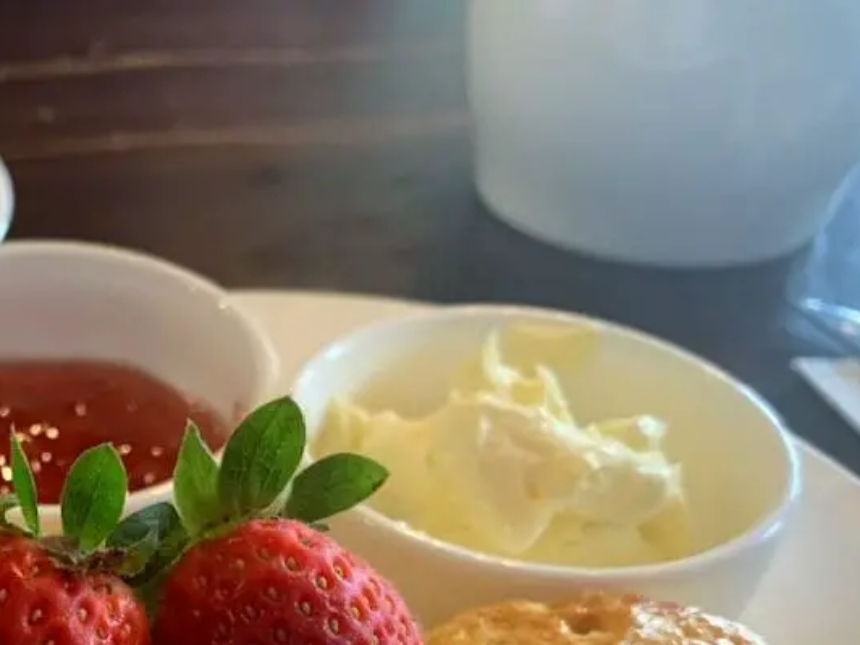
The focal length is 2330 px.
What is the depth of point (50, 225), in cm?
42.2
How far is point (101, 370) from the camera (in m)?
0.339
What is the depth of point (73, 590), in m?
0.222
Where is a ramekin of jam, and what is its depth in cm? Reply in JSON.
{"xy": [23, 377], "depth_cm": 33.7}
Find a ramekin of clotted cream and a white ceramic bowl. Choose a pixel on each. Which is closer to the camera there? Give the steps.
Ramekin of clotted cream: at (550, 458), depth ≈ 31.1 cm
White ceramic bowl: at (598, 388), depth ≈ 34.2 cm
Comparison: 31.1 < 34.2
Answer: ramekin of clotted cream
